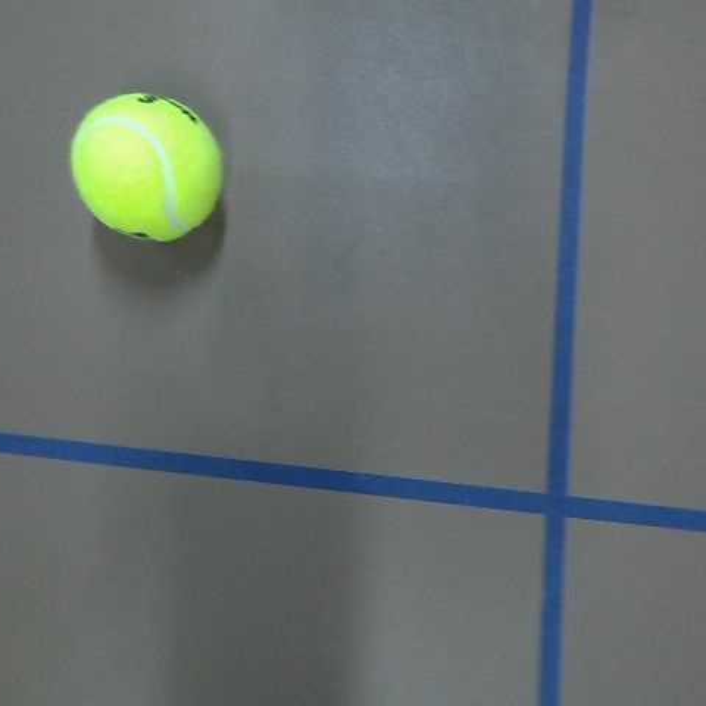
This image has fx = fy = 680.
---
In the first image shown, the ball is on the left.
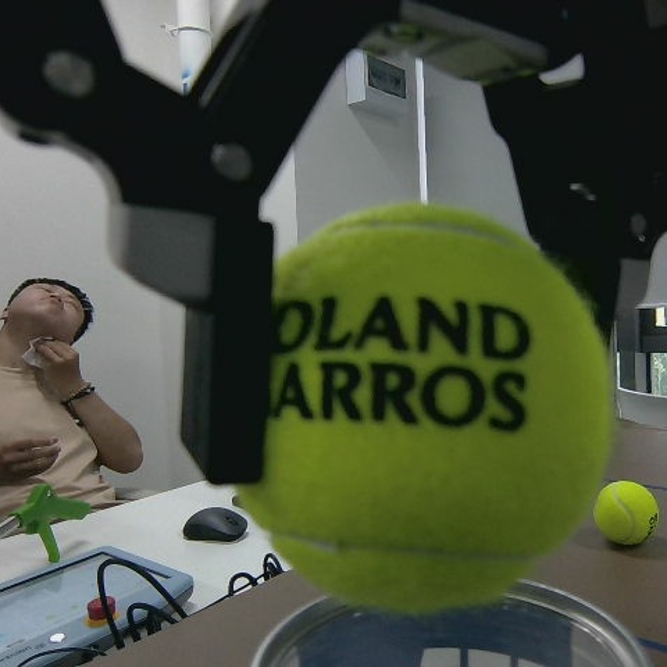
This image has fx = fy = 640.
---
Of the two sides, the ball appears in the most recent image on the right.
